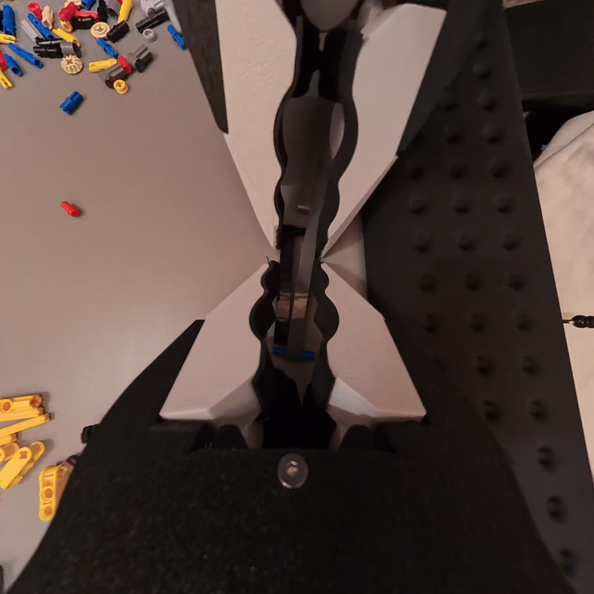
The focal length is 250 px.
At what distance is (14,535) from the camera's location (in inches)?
5.07

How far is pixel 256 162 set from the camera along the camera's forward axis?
4.17 inches

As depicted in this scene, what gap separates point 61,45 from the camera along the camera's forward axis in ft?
0.55

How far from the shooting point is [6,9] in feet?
0.57

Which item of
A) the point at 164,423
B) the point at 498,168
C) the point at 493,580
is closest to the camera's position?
the point at 493,580

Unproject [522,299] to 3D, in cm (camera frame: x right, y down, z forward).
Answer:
(11.7, 0.2, 13.0)

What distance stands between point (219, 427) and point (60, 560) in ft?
0.10

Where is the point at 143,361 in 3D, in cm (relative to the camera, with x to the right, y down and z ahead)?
(-8.9, 3.7, 14.4)

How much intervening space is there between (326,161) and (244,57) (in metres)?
0.09

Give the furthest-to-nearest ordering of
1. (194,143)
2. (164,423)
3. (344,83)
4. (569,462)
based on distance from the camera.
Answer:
1. (194,143)
2. (569,462)
3. (344,83)
4. (164,423)

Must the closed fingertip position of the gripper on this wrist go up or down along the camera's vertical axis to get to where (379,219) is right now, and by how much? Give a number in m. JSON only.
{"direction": "up", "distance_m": 0.030}

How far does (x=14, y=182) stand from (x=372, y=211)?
22.6 cm

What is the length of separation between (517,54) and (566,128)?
0.235ft

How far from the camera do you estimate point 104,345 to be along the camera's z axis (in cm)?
14.5

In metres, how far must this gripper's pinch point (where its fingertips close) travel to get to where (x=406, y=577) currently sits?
0.13

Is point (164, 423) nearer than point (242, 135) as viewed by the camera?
Yes

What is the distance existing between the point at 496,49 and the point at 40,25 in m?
0.30

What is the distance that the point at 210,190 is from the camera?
0.16 m

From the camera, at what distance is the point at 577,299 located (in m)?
0.15

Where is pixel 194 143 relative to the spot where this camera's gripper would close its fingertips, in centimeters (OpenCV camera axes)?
(-6.8, -8.7, 1.2)

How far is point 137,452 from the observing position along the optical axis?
0.06m

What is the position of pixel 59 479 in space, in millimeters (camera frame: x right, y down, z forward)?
(-123, 94, 129)

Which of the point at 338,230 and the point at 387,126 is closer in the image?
the point at 387,126

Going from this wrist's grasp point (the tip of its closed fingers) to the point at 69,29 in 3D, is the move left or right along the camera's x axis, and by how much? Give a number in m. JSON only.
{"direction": "left", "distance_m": 0.160}

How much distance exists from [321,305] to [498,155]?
0.14 metres

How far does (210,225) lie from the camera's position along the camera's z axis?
15.7 cm

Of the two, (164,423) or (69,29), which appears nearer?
(164,423)
